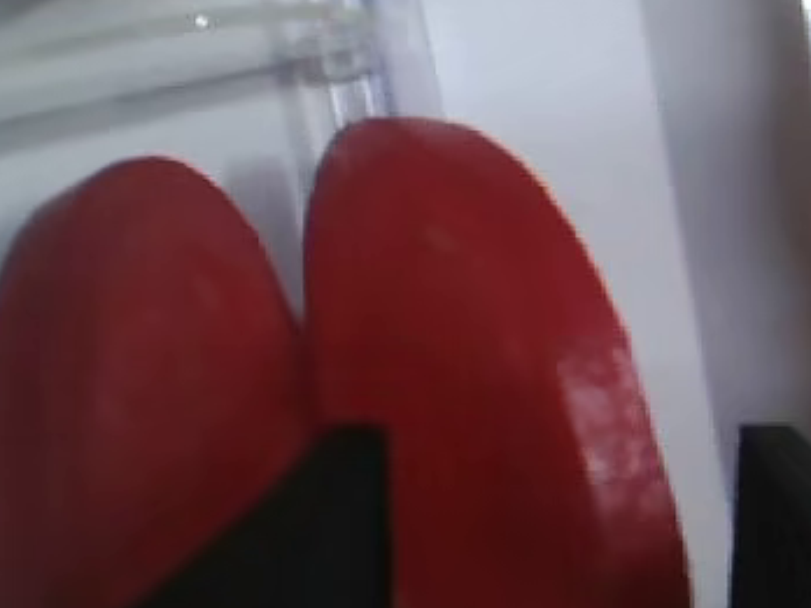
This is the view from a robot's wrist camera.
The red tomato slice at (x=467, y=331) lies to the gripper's left.
